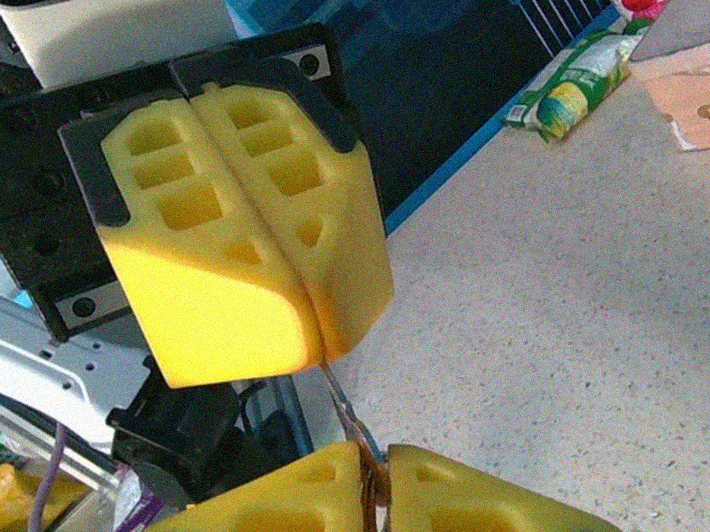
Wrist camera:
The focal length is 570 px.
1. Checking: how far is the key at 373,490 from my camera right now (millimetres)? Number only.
84
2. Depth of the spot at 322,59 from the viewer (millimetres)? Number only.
161
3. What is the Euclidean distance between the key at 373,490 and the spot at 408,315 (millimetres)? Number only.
457
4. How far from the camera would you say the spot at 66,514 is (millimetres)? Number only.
769
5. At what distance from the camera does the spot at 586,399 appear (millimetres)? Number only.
339
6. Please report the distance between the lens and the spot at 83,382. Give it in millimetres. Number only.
388
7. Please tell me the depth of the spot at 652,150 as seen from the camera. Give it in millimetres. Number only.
460
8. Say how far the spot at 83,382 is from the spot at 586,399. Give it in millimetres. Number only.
326
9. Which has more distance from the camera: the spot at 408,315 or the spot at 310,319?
spot at 408,315
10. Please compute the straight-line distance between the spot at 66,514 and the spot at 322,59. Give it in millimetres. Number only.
816
